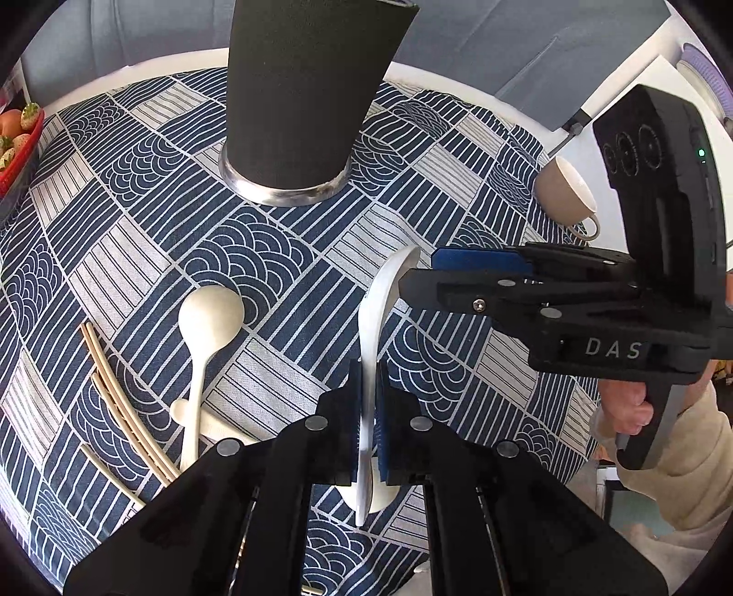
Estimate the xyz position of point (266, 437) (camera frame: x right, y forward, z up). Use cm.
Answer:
(-6.0, 14.8, -8.3)

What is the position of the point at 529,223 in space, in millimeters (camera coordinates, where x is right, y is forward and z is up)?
(214, 315, 98)

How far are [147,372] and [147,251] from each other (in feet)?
0.280

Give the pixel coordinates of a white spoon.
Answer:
(380, 303)

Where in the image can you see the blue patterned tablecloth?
[138, 257]

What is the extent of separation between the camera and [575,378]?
0.254 m

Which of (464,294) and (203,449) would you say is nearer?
(464,294)

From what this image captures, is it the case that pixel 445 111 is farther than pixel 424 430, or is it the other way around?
pixel 445 111

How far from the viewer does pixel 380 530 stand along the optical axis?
14.6 centimetres

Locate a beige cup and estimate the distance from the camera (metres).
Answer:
[567, 193], 0.284 metres

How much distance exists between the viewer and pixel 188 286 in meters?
0.161

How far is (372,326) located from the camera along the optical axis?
11.6cm

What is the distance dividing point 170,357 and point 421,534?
0.214 metres

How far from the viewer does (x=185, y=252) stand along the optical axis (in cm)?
16.6

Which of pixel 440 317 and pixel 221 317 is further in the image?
pixel 440 317

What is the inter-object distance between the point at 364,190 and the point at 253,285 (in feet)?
0.416

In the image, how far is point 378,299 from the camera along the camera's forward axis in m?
0.119

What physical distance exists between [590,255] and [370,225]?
164 mm

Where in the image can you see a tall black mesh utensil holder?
(303,96)

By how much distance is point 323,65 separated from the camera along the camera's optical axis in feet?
0.345

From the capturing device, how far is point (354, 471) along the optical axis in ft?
0.227
